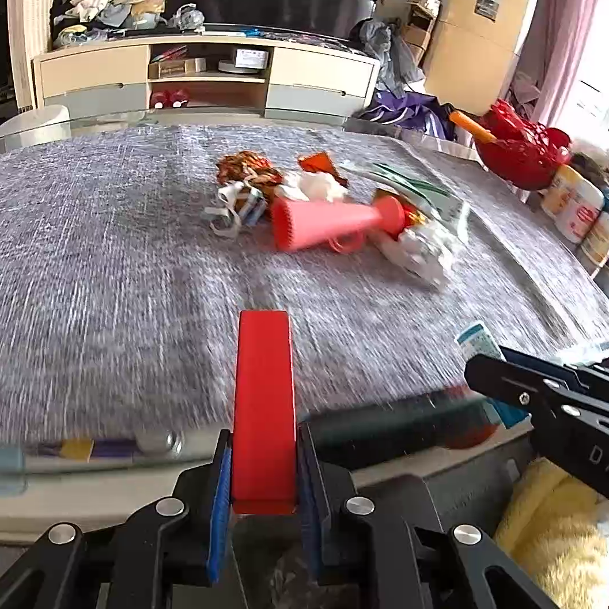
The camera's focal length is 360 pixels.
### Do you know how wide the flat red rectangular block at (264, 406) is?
2.0 cm

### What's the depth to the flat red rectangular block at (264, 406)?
11.6 cm

